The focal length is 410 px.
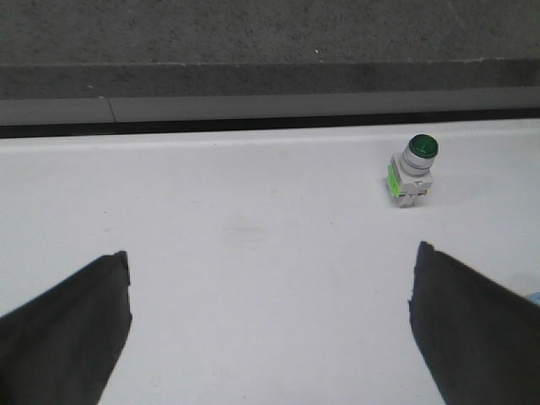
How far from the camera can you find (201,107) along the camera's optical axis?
1.439ft

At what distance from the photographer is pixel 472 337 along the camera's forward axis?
8.0 centimetres

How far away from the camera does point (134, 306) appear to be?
1.124 feet

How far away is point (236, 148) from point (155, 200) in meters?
0.10

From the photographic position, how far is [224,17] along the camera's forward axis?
0.42 m

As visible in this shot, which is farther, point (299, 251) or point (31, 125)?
point (31, 125)

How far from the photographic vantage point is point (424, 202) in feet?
1.41

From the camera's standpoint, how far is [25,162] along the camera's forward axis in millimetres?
414

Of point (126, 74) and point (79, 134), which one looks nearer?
point (126, 74)

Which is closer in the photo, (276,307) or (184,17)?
(276,307)

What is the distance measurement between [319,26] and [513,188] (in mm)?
269

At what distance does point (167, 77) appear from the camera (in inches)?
15.12

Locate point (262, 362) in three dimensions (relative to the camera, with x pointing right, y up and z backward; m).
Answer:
(-0.006, -0.140, -0.326)

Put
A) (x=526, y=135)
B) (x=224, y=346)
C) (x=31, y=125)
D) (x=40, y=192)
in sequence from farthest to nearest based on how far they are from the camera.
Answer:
(x=526, y=135) → (x=31, y=125) → (x=40, y=192) → (x=224, y=346)

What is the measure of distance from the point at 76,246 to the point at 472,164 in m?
0.41

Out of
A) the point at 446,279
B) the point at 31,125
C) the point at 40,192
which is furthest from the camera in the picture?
the point at 31,125

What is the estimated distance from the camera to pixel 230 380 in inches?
12.48

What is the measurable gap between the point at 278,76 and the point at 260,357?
251 mm

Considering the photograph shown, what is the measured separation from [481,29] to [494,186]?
16.9cm

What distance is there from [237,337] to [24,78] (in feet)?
0.95

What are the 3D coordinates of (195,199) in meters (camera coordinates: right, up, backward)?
(-0.074, -0.016, -0.407)

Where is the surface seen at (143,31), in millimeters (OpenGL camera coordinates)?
(-121, 145, -397)

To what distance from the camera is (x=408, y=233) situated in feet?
1.33
